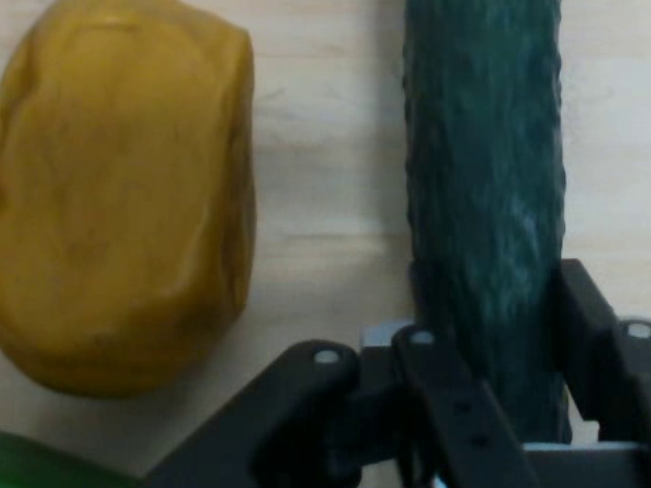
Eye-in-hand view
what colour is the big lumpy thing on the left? a mustard yellow
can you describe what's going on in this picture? a black gripper is reaching in from the bottom, with its fingers around a long, bumpy vegetable that looks like a cucumber. a chunky, lumpy item sits to the left on a pale wood-grain surface, and a bit of something green pokes in at the bottom left corner.
Find the distance between the spot at (460,398) and the camera. Use cm. In this image, the depth of the spot at (460,398) is roughly 12.3 cm.
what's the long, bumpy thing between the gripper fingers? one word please cucumber
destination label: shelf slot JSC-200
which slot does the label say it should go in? slot JSC-200
how far away is the spot at (607,107) from the camera in this shot
Use cm. The spot at (607,107) is at a depth of 23.2 cm.
i need the depth for the spot at (334,326)
Use cm. In this image, the depth of the spot at (334,326) is roughly 22.4 cm.
Is the spot at (564,109) in front of the potato at (114,190), as seen from the camera? nope
